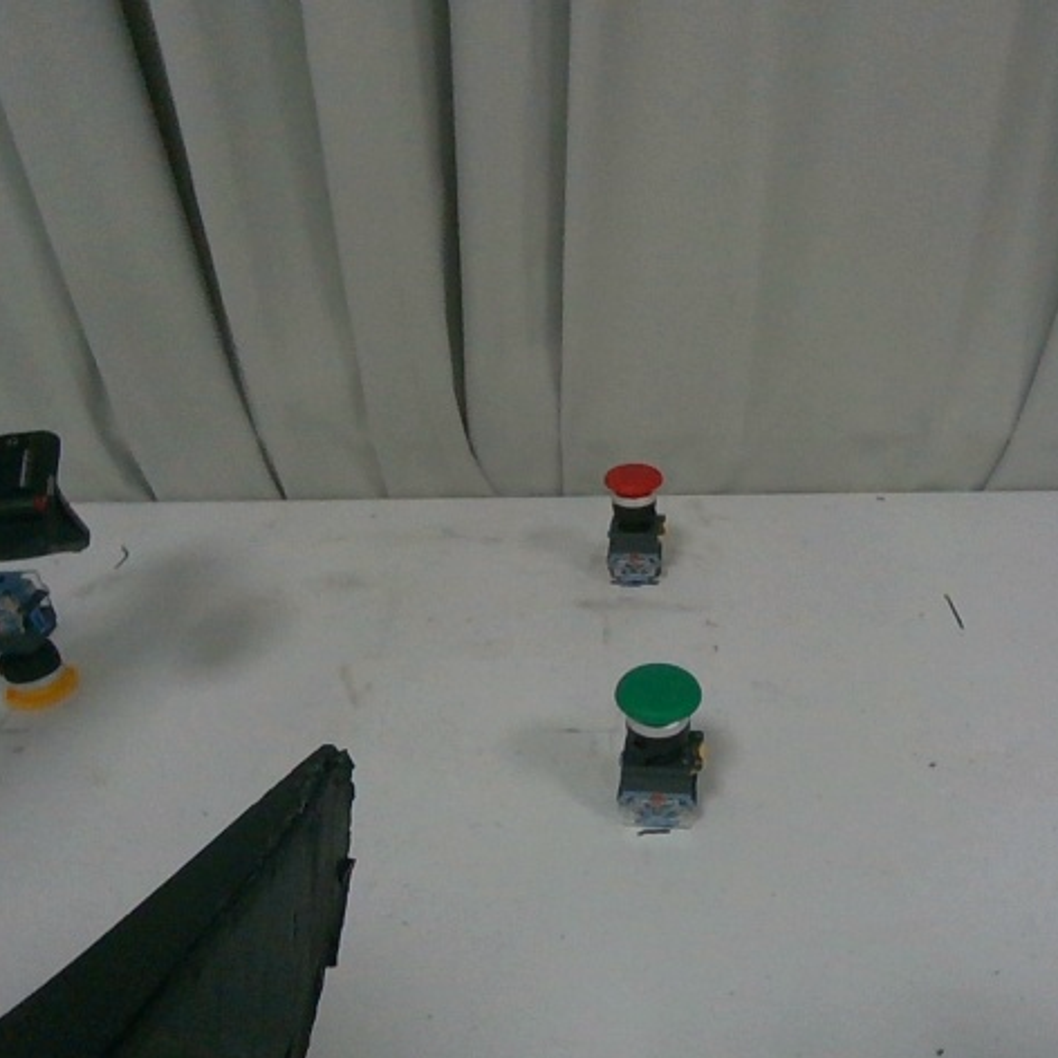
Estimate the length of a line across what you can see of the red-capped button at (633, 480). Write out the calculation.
True span ≈ 3.6 cm
Opposite edges: (606, 480), (662, 480)
Span in the image = 662 - 606 = 56 px
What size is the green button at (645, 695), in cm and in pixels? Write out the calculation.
True span ≈ 3.7 cm
Opposite edges: (615, 695), (700, 695)
Span in the image = 700 - 615 = 85 px
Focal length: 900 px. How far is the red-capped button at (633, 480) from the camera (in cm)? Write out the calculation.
Distance = focal length · true span / span in the image = 900 · 3.6 / 56 = 57.9 cm
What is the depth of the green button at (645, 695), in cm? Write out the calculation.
Distance = focal length · true span / span in the image = 900 · 3.7 / 85 = 39.2 cm
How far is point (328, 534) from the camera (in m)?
0.677
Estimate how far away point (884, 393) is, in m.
0.653
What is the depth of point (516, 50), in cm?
52.9
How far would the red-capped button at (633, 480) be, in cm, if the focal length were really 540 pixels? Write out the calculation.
Distance = focal length · true span / span in the image = 540 · 3.6 / 56 = 34.7 cm
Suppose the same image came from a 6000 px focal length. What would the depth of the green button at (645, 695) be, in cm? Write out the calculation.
Distance = focal length · true span / span in the image = 6000 · 3.7 / 85 = 261.2 cm
